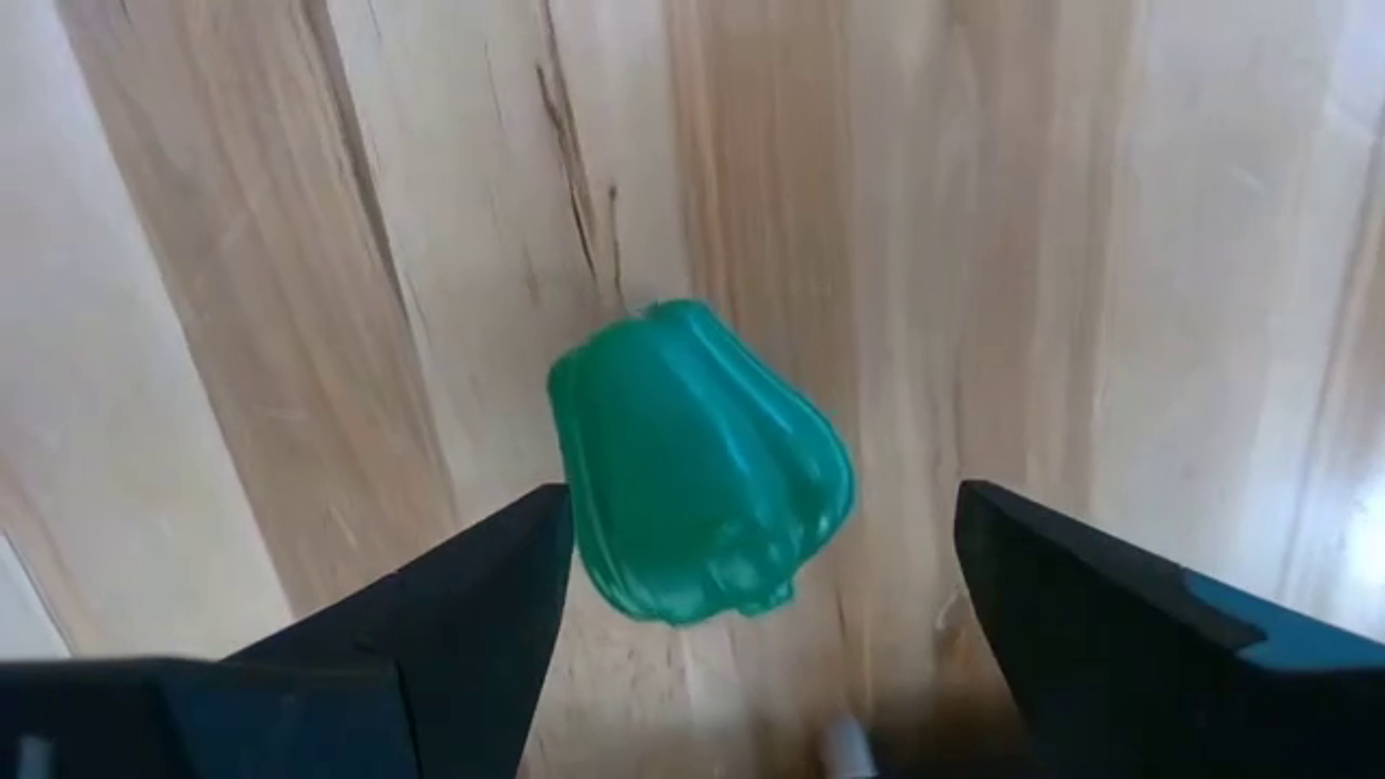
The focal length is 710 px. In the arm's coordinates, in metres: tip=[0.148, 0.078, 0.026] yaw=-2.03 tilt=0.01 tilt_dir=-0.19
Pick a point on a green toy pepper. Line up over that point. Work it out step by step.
Green toy pepper: at (697, 459)
Going straight down, the gripper lands at: (775, 511)
Offset right in the picture ≈ -0.012 m
Offset up in the picture ≈ 0.008 m
Picture right, in the arm's axes = (cos(yaw), sin(yaw)) = (cos(-2.03), sin(-2.03)) = (-0.443, -0.896)
Picture up, in the arm's axes = (-sin(yaw), cos(yaw)) = (0.896, -0.443)
Move = offset right × picture right + offset up × picture up = -0.012 × (-0.443, -0.896) + 0.008 × (0.896, -0.443) = (0.012, 0.007) m
New position = tip + move = (0.148, 0.078) + (0.012, 0.007) = (0.160, 0.085) m
Length of the move = √(0.012² + 0.007²) = 0.014 m
Lined up before the move (within 0.02 m)? 0.014 < 0.02, so yes
